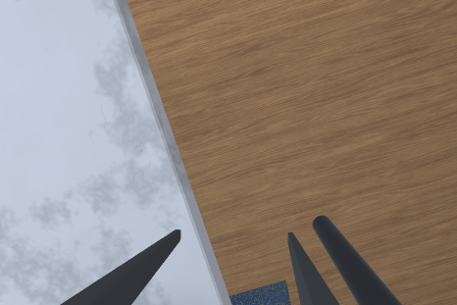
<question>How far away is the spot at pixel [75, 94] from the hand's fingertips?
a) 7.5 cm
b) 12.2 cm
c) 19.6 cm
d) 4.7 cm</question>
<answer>c) 19.6 cm</answer>
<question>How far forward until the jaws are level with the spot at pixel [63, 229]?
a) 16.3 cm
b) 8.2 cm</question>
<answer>b) 8.2 cm</answer>
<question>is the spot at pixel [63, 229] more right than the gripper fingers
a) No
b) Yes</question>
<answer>a) No</answer>
